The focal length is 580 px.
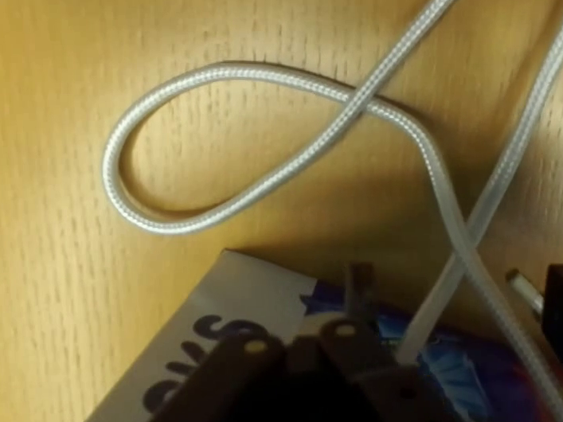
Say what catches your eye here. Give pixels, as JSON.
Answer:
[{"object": "rope", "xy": [361, 102]}]

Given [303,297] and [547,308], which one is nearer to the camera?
[547,308]

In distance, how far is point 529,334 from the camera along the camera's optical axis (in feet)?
0.72

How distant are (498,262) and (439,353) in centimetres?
4.1

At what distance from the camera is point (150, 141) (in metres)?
0.23

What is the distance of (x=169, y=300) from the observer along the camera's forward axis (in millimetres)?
254

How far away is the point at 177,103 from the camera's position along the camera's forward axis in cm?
22.5

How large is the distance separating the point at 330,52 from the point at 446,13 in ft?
0.14

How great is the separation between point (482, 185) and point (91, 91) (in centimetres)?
15.0

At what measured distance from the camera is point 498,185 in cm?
20.2

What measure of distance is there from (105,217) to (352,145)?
10.6cm

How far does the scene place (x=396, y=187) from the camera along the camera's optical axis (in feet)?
0.70

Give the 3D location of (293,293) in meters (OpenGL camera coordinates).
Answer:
(0.005, -0.031, -0.217)

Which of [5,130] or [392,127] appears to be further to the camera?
[5,130]

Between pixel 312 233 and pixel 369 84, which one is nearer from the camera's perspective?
pixel 369 84

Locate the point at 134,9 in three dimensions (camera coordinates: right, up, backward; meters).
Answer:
(-0.051, 0.071, -0.217)

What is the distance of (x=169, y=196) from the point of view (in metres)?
0.24

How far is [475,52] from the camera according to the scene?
19.3 centimetres
